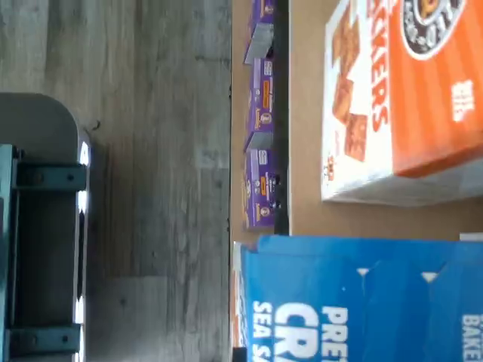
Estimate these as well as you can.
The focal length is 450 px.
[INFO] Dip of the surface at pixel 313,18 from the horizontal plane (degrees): 0°
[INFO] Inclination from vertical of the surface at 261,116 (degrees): 88°
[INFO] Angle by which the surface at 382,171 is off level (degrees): 89°
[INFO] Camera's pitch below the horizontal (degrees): 81°
